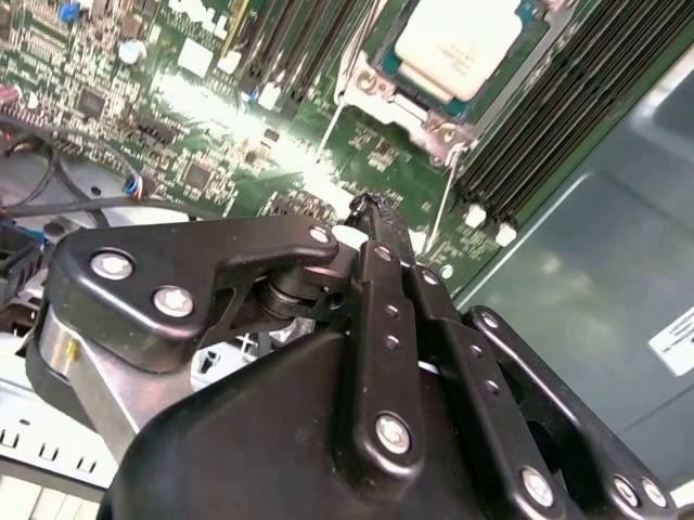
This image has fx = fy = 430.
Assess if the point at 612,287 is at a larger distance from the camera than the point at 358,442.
yep
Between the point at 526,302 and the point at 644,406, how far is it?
77 mm
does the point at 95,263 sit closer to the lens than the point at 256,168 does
yep
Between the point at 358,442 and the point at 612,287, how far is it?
151 mm
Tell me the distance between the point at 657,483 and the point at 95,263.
120 mm
